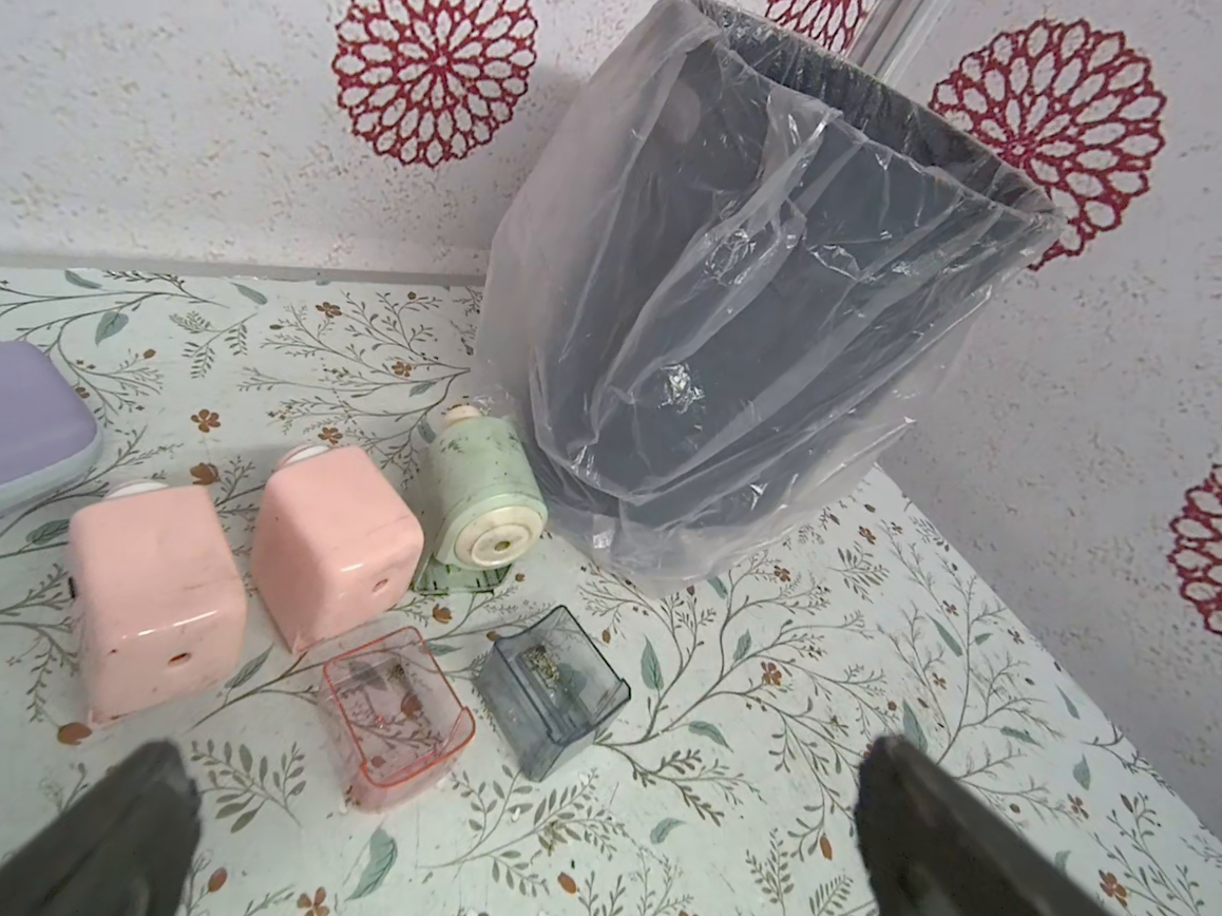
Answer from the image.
For the grey tray at [553, 690], the width is 68 millimeters.
The distance from the pink tray at [395, 713] to the grey tray at [553, 690] is 82 millimeters.
The pink tray at [395, 713] is at a depth of 341 millimeters.
